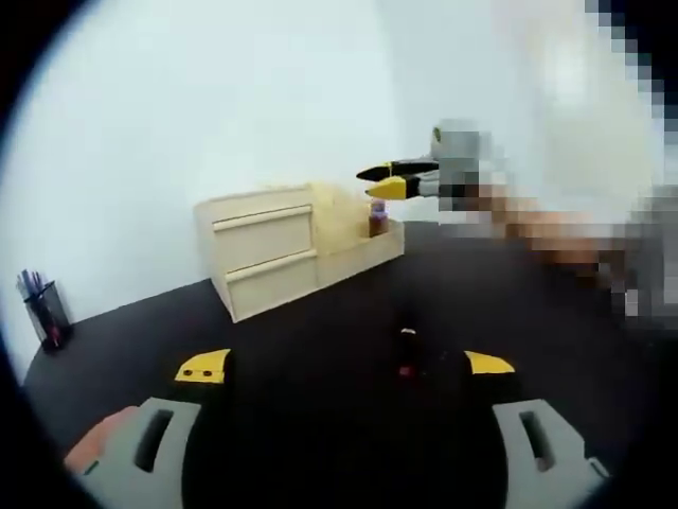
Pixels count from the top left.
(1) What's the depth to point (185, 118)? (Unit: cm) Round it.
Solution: 29 cm
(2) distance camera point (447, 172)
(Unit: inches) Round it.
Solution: 10 in
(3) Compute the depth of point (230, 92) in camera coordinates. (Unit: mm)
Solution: 331 mm
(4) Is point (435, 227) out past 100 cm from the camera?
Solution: No
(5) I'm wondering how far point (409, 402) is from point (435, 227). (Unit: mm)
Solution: 663 mm
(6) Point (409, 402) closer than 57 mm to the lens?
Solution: No
